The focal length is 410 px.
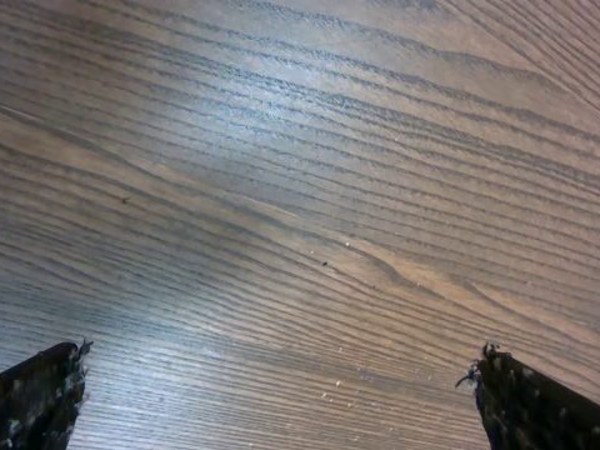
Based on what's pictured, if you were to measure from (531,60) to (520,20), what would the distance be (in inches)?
0.86

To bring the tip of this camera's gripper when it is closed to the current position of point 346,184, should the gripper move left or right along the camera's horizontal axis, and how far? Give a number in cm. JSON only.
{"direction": "right", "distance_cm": 2.8}

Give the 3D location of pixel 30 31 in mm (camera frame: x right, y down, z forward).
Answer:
(-101, -72, 147)

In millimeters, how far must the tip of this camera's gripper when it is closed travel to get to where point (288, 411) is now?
159

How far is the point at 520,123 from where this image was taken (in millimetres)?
227

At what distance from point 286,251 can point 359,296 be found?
0.052 m

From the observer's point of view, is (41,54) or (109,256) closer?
(41,54)

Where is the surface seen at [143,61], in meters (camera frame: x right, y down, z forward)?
(-0.064, -0.066, 0.162)

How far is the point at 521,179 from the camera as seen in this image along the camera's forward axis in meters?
0.238

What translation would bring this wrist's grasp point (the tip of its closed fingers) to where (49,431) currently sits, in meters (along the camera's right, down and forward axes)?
(-0.047, 0.009, -0.014)

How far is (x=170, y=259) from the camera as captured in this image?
188 mm

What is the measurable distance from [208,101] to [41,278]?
0.106 metres

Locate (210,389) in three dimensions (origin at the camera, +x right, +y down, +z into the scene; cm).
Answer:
(-4.8, 8.8, 21.5)

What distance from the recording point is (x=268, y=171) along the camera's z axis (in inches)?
7.51

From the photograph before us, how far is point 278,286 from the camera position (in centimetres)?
21.0

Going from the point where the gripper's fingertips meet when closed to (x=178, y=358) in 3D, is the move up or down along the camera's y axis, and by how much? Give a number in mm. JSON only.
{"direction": "down", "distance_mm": 34}

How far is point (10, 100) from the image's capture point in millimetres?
151

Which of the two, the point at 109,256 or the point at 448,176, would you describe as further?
the point at 448,176

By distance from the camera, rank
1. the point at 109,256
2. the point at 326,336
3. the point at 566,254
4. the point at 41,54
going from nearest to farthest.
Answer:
the point at 41,54, the point at 109,256, the point at 326,336, the point at 566,254

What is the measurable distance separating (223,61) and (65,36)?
60 millimetres

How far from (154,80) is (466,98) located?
154mm

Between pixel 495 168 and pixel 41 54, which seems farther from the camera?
pixel 495 168

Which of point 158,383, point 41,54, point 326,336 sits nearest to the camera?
point 41,54

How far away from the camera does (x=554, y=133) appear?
0.236 meters

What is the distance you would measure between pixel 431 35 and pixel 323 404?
0.209 m

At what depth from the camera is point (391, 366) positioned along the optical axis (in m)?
0.250

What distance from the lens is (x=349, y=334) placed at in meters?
0.233
